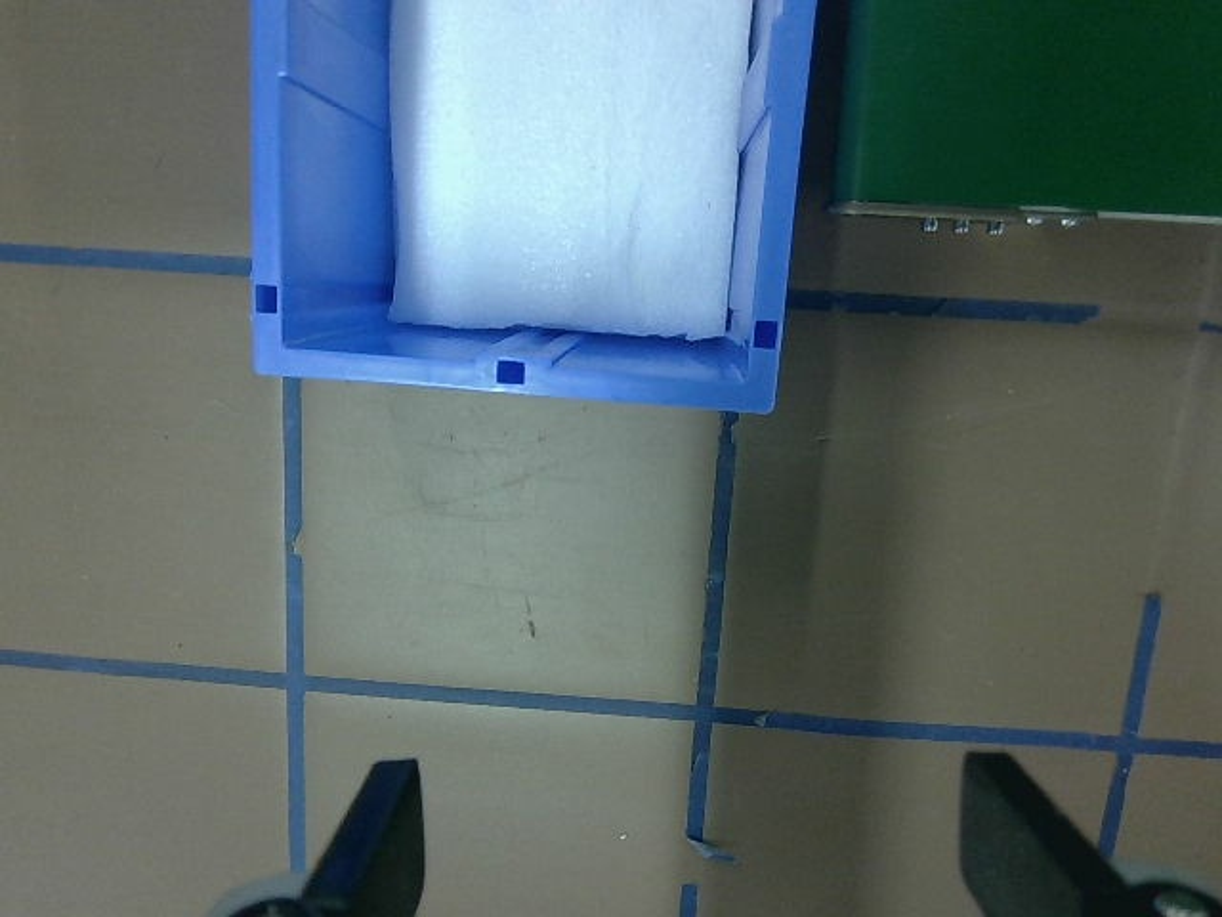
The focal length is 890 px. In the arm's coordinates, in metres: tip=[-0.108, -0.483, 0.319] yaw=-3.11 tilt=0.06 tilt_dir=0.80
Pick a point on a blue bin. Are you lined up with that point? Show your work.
Blue bin: at (319, 85)
Going straight down, the gripper lands at: (670, 472)
Error right in the picture ~ -0.137 m
Error up in the picture ~ 0.176 m
Picture right, in the arm's axes = (cos(yaw), sin(yaw)) = (cos(-3.11), sin(-3.11)) = (-1.000, -0.032)
Picture up, in the arm's axes = (-sin(yaw), cos(yaw)) = (0.032, -1.000)
Move = error right * picture right + error up * picture up = -0.137 * (-1.000, -0.032) + 0.176 * (0.032, -1.000) = (0.143, -0.172) m
New position = tip + move = (-0.108, -0.483) + (0.143, -0.172) = (0.035, -0.655) m
Length of the move = sqrt(0.143**2 + (-0.172)**2) = 0.224 m
Lined up (within 0.02 m)? 0.224 >= 0.02, so no
